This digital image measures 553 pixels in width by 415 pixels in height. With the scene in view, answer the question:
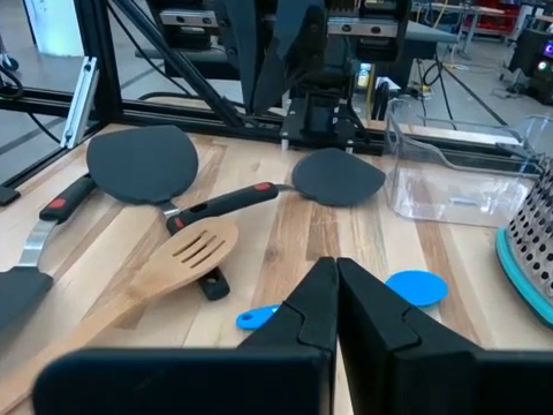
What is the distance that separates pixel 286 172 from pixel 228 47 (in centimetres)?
29.4

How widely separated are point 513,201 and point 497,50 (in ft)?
21.84

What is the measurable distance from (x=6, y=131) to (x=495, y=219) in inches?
119.87

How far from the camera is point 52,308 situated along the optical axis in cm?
32.5

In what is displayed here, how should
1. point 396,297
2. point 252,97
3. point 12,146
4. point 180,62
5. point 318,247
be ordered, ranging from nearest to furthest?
point 396,297 → point 252,97 → point 318,247 → point 180,62 → point 12,146

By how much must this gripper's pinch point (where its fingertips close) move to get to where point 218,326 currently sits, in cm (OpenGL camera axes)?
(-6.6, -8.1, -20.8)

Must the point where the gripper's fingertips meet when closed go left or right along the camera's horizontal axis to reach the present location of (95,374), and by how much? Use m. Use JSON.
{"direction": "left", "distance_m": 0.035}

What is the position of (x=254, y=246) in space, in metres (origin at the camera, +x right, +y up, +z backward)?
(-0.023, -0.042, -0.408)

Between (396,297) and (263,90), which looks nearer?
(396,297)

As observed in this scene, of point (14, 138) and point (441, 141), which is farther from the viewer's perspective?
point (14, 138)

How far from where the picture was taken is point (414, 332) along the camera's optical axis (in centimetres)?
6.1

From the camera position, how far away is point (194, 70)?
600mm

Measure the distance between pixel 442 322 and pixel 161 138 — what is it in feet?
1.30

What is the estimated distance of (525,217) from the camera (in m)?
0.37

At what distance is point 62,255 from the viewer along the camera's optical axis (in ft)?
1.25

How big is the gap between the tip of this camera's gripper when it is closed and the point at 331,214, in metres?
0.36

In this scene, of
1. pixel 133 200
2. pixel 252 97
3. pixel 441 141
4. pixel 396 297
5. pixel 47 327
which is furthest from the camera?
pixel 441 141

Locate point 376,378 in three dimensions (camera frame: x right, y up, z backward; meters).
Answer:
(0.018, -0.030, -0.064)

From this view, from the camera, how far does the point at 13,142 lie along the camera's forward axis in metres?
2.48

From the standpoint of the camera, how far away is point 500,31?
18.964 ft

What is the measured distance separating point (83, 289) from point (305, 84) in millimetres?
425

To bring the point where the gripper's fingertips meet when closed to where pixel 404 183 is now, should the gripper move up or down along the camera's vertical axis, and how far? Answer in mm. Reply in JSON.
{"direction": "up", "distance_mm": 48}

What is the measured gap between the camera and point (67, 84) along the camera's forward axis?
300.0 centimetres

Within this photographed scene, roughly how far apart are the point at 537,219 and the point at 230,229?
302 millimetres

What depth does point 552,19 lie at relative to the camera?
14.611ft

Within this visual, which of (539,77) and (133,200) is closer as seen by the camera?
(133,200)

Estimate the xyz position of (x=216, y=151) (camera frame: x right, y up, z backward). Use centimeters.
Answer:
(-9.4, 8.8, -60.0)
